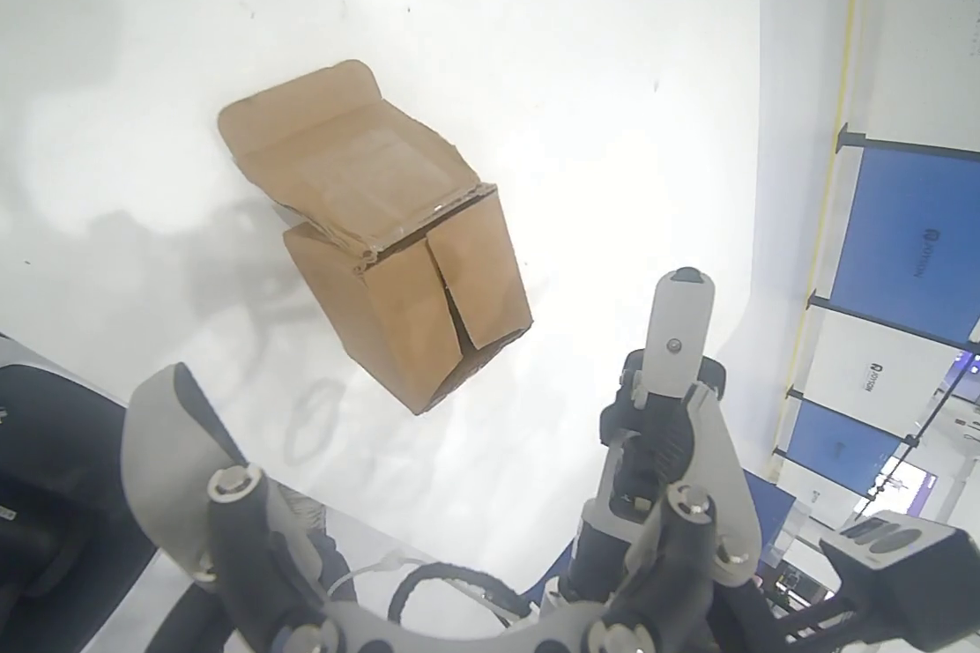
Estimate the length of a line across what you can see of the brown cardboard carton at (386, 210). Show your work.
Physical size ~ 15.7 cm
Opposite edges: (307, 75), (478, 367)
Size in the image = sqrt((478 - 307)**2 + (367 - 75)**2) = 338 px
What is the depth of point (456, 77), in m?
0.23
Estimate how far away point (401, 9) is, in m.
0.20
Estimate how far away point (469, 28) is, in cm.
22.4
